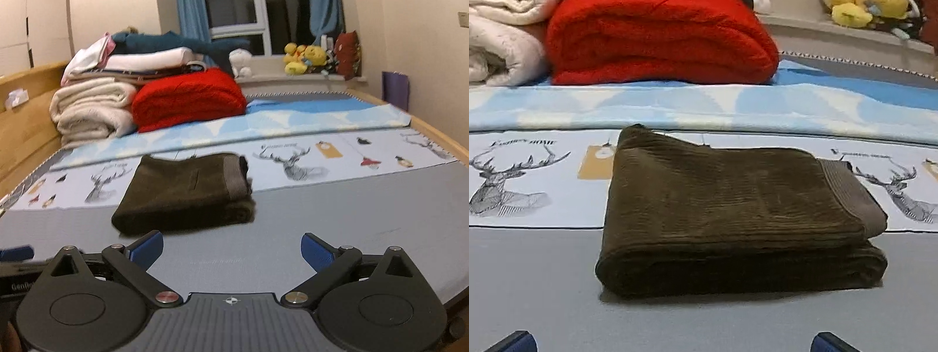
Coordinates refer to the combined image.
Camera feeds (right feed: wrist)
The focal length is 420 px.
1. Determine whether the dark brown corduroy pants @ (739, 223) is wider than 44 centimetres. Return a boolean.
false
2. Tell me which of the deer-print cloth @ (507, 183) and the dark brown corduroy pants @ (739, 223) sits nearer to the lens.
Looking at the deer-print cloth @ (507, 183) and the dark brown corduroy pants @ (739, 223), what sits nearer the lens is the dark brown corduroy pants.
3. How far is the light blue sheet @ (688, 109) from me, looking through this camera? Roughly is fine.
Along the camera's viewing axis, the light blue sheet @ (688, 109) is 85 centimetres out.
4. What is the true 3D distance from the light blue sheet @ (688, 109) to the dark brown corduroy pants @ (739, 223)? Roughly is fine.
The actual distance between the light blue sheet @ (688, 109) and the dark brown corduroy pants @ (739, 223) is close to 50 centimetres.
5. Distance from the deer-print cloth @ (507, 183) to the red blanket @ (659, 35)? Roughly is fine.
The actual distance between the red blanket @ (659, 35) and the deer-print cloth @ (507, 183) is close to 54 centimetres.
